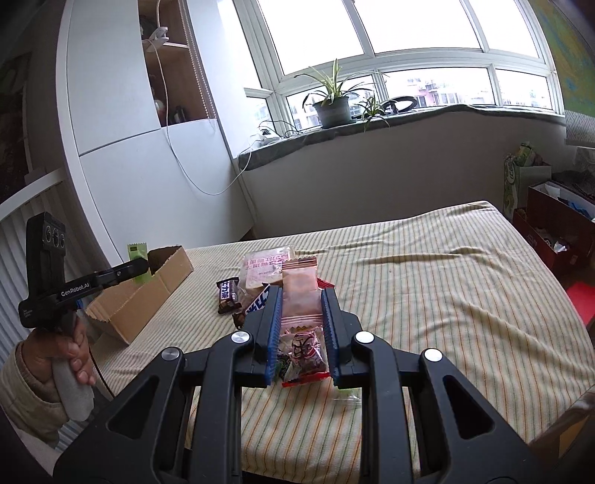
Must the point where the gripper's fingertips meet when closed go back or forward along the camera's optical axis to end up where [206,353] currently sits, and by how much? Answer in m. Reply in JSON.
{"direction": "back", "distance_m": 0.059}

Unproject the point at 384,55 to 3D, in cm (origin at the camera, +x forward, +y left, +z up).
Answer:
(106.2, -55.6, 115.6)

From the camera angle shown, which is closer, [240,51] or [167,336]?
[167,336]

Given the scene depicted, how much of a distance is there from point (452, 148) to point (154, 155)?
3.177ft

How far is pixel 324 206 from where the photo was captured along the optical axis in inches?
34.46

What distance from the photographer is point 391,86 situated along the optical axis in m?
1.179

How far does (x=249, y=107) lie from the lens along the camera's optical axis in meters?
1.062

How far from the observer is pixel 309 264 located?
13.8 cm

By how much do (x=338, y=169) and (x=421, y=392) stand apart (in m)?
0.797

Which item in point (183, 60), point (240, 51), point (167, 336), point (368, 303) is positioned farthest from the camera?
point (240, 51)

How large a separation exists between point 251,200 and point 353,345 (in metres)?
0.956

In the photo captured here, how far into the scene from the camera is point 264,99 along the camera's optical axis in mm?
1363

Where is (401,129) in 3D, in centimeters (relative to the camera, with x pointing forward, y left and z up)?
(65.4, -34.3, 35.5)

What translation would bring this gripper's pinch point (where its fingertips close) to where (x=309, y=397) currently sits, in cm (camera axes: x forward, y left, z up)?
(4.2, -0.9, -11.1)

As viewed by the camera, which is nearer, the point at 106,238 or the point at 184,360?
the point at 184,360

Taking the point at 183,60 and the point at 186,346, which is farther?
the point at 183,60

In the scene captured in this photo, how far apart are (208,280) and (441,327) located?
40.1 cm

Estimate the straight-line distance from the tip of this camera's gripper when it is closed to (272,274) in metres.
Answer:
0.192

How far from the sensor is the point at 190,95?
0.767 meters

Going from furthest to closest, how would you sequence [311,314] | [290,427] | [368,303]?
[368,303]
[290,427]
[311,314]

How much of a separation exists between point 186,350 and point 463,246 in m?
0.425

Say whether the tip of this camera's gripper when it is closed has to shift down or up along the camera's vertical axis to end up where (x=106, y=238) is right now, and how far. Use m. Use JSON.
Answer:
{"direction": "up", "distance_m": 0.029}

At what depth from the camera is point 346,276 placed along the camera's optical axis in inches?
12.67

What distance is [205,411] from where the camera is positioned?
0.135ft

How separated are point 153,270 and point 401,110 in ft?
4.280

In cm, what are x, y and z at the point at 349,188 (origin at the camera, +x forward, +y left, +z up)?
(81.0, -18.4, 16.8)

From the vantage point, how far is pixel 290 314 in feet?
0.367
